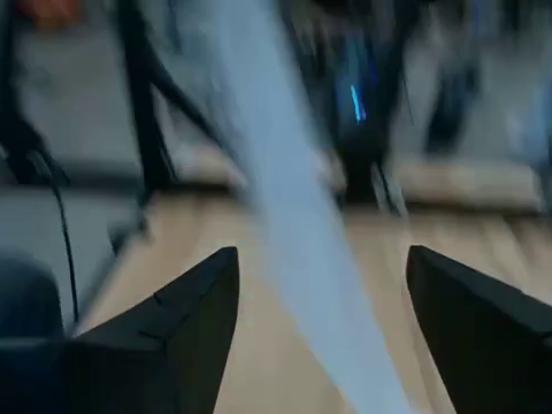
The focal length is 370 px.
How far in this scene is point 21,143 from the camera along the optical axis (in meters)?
0.64

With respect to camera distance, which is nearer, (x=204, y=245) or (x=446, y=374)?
(x=446, y=374)

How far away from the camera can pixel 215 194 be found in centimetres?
67.4

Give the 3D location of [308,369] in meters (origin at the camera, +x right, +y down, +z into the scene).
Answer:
(0.037, 0.183, 0.419)

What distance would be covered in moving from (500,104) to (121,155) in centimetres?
292.0

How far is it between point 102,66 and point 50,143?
1441mm

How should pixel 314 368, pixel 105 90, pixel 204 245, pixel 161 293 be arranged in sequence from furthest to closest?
pixel 105 90 → pixel 204 245 → pixel 314 368 → pixel 161 293

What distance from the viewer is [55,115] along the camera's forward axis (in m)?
2.52

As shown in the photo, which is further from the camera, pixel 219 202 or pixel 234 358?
pixel 219 202

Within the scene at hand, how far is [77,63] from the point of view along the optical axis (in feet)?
11.03

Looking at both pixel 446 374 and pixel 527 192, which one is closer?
pixel 446 374

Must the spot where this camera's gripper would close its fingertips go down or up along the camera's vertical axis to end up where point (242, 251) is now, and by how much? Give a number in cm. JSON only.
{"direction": "down", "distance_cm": 5.0}

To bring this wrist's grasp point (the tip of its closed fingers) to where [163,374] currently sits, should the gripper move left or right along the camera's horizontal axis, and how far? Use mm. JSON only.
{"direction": "left", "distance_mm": 32}

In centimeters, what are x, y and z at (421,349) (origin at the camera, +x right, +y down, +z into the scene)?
(17.6, 17.1, 44.2)

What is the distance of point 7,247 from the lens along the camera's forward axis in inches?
59.89

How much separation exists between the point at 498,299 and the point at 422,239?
0.57m

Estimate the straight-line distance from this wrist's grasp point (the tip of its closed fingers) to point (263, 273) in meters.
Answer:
0.44

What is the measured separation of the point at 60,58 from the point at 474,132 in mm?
3563

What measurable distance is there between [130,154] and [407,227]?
6.142ft

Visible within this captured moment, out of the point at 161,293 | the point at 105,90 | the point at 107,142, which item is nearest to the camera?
the point at 161,293

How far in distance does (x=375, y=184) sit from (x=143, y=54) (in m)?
0.43

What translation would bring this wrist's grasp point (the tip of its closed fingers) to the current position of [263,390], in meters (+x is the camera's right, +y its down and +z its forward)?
(-0.027, 0.178, 0.290)

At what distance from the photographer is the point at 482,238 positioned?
0.61 metres

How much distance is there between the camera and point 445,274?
0.08m

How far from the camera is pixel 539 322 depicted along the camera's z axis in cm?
6.2

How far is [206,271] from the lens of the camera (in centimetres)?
8.6

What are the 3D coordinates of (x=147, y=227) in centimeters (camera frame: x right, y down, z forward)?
(-20.7, 3.3, 61.2)
